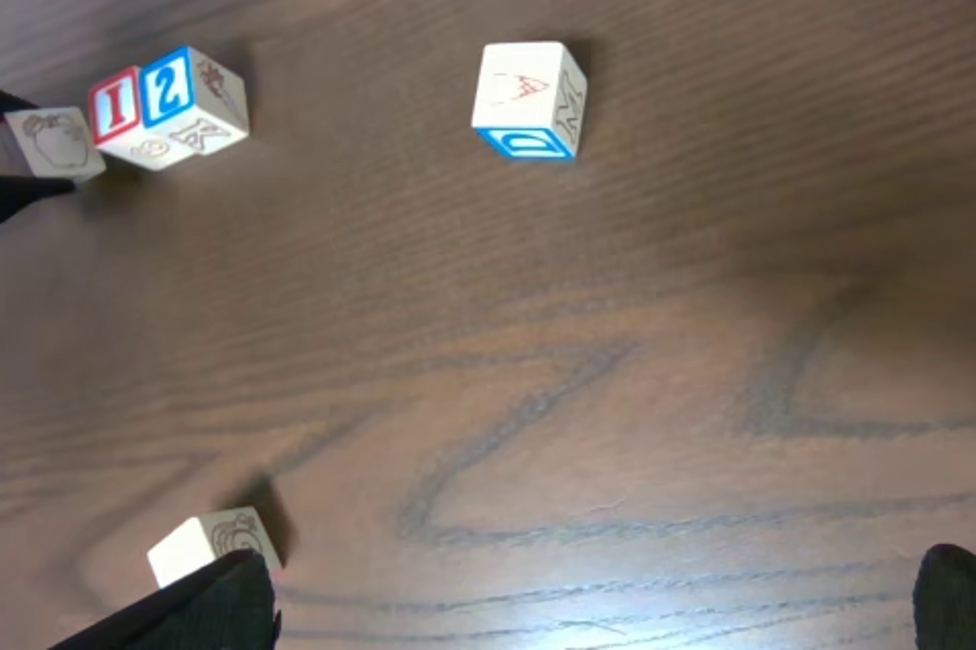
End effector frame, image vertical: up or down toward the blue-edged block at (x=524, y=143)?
Up

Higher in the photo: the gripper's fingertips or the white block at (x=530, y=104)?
The white block at (x=530, y=104)

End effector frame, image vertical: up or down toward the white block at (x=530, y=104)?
Up

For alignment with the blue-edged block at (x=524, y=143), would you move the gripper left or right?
Left

